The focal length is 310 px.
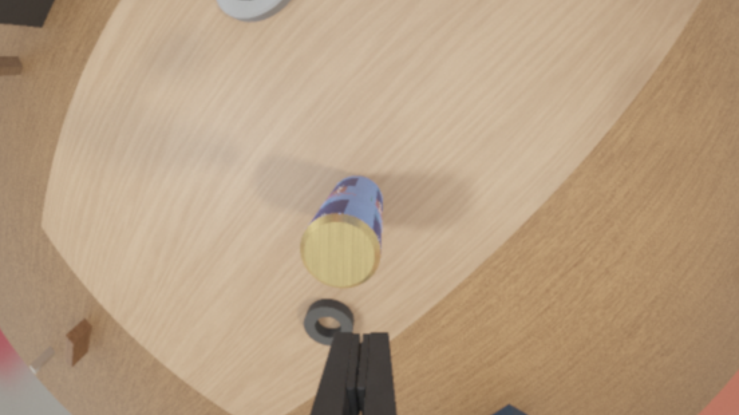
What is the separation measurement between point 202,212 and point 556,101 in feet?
1.377

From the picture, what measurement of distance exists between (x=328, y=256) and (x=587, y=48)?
347mm

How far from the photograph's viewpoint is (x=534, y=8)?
25.3cm

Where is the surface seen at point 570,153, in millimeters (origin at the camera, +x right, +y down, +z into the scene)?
(224, -61, 295)

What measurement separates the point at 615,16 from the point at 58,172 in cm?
83.3

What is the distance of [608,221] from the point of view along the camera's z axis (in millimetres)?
955

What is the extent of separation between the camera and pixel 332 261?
196mm

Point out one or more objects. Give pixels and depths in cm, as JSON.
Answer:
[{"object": "can", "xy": [346, 234], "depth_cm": 19.1}]

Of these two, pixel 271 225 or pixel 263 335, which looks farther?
pixel 263 335

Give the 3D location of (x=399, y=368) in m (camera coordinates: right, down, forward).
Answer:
(0.119, 0.672, 1.180)

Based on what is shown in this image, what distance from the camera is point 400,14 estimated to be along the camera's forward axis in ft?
0.876

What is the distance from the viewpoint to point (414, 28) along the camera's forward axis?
0.271 metres

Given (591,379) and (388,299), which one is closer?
(388,299)

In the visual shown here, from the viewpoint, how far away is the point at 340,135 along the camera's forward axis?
0.305 m

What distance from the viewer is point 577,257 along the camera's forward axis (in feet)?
3.291

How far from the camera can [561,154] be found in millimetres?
296

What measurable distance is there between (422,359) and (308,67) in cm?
118.9

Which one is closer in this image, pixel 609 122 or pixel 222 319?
pixel 609 122
